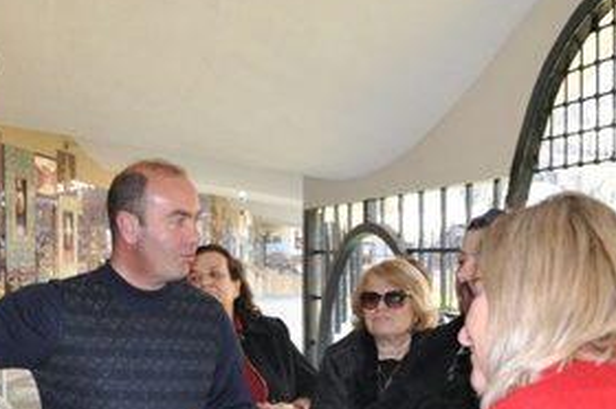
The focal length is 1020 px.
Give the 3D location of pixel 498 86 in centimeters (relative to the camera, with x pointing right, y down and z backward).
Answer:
(168, -103, -915)

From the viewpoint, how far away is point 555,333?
1191mm

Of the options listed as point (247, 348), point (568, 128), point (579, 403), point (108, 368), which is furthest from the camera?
point (568, 128)

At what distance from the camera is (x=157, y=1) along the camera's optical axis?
9.20m

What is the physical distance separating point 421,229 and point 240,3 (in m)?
3.69

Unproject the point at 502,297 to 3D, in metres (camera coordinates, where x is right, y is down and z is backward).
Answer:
(0.24, 0.11, -1.24)

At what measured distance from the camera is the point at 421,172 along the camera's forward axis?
10973 millimetres

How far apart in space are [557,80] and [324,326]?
655 centimetres

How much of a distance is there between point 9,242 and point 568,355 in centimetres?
1283

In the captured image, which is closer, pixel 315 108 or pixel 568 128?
pixel 568 128

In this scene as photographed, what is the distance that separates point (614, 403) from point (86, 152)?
1849cm

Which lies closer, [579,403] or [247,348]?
[579,403]

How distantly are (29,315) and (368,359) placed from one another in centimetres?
126

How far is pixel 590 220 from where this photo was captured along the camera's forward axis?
127 centimetres

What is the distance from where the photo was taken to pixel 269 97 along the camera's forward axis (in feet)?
36.1

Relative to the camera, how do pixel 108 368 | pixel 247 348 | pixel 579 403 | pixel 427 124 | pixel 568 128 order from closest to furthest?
1. pixel 579 403
2. pixel 108 368
3. pixel 247 348
4. pixel 568 128
5. pixel 427 124

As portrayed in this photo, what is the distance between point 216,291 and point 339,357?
672 millimetres

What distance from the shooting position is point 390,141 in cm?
1139

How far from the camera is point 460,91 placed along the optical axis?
9930 millimetres

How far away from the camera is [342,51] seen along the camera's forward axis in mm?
9399

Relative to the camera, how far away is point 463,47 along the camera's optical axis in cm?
912

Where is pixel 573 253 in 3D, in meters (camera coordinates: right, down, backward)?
(0.32, 0.06, -1.24)
